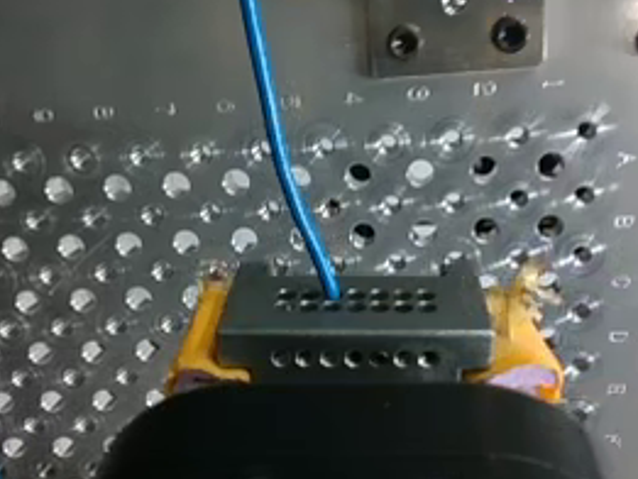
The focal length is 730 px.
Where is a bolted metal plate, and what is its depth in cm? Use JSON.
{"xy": [455, 20], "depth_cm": 21.1}
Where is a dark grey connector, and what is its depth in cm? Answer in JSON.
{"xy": [350, 296], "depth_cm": 12.2}
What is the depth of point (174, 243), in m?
0.248
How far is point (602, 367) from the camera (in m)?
0.250
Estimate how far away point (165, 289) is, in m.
0.254
